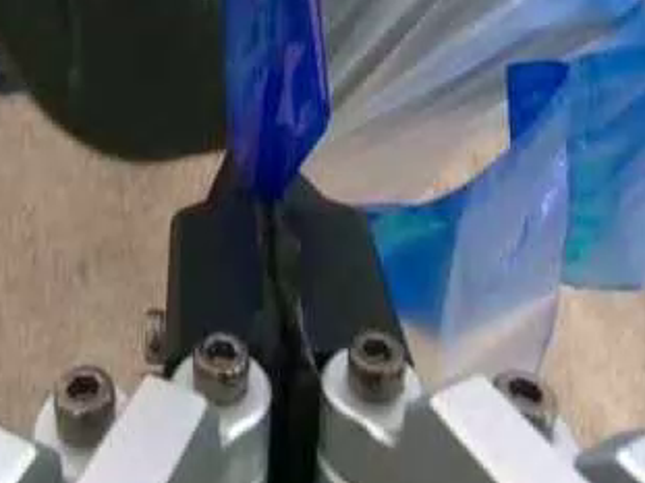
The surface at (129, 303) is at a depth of 19 in.
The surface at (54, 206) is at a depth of 18 in.
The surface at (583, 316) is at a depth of 32 in.
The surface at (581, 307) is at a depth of 32 in.
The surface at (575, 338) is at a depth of 31 in.
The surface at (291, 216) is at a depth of 5 in.
